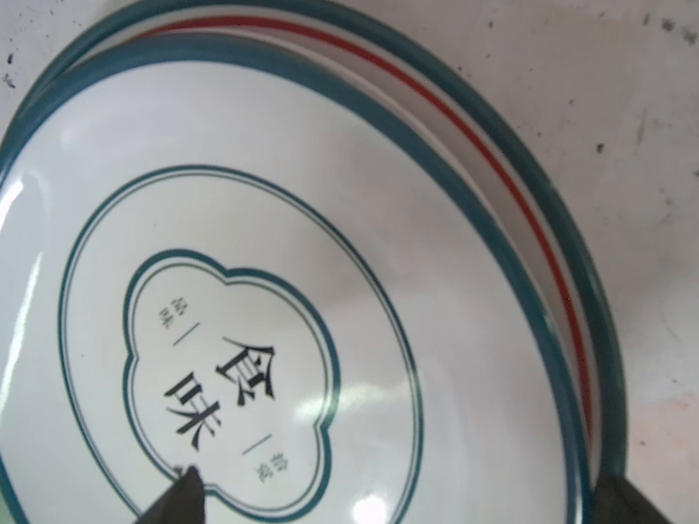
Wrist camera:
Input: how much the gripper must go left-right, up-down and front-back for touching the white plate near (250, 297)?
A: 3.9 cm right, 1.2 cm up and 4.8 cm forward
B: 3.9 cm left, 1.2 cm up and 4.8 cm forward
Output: B
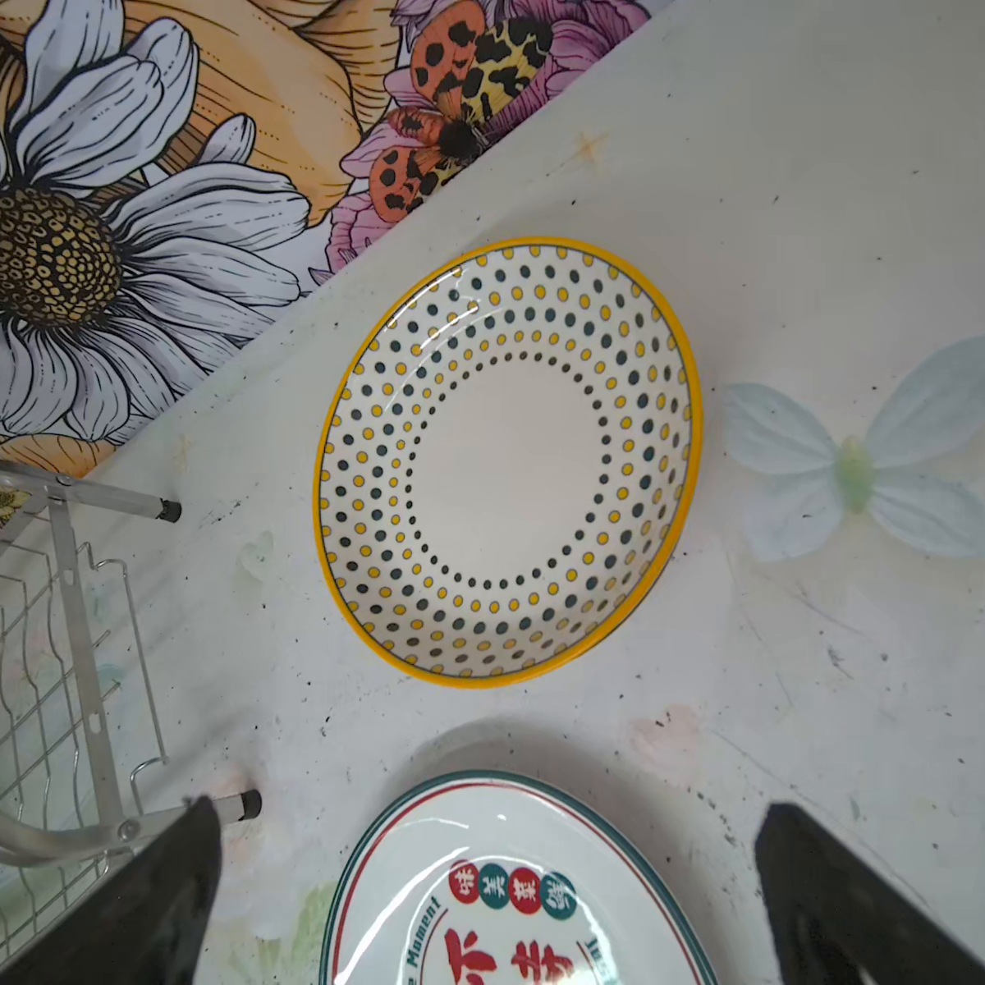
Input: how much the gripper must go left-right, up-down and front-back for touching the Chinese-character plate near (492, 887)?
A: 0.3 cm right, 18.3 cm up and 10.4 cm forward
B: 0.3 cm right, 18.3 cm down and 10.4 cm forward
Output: B
